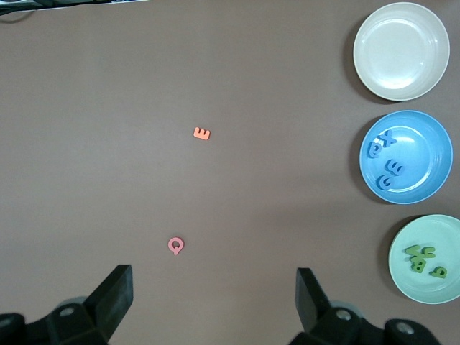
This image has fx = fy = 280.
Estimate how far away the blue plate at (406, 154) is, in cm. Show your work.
Actual span: about 19.5 cm
Edges: (372, 190), (439, 123)
Span in pixels = sqrt((439 - 372)^2 + (190 - 123)^2) = 95 px
Depth = focal length * actual span / span in pixels = 280 * 19.5 / 95 = 57.5 cm
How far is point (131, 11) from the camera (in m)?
0.587
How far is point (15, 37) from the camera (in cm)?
59.0
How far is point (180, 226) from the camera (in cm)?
61.6
